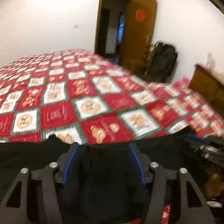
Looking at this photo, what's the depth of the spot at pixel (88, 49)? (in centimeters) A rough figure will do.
about 202 centimeters
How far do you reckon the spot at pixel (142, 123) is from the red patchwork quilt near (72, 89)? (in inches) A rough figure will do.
about 10 inches
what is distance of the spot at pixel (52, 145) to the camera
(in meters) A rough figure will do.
about 0.15 meters
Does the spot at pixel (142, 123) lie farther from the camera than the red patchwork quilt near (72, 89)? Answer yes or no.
no
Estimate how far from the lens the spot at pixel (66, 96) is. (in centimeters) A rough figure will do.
about 31 centimeters
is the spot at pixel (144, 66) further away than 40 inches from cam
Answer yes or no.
yes
